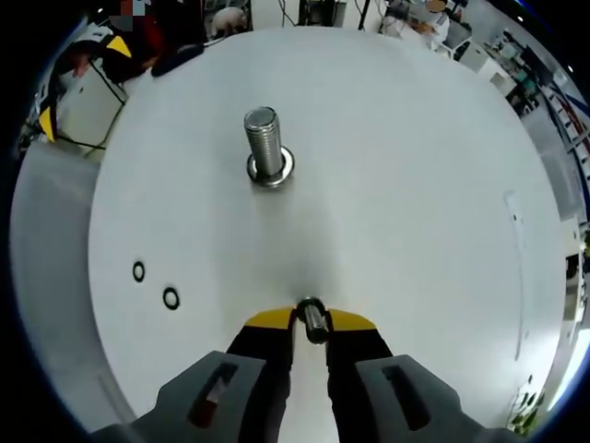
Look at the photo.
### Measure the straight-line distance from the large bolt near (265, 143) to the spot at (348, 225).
approx 8.6 centimetres

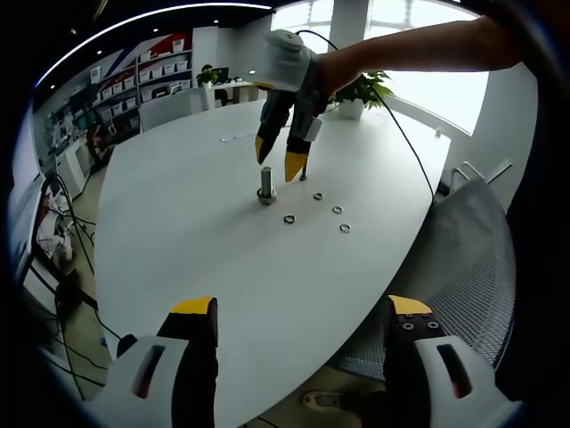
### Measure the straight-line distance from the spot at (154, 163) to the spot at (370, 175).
approx 62.9 centimetres

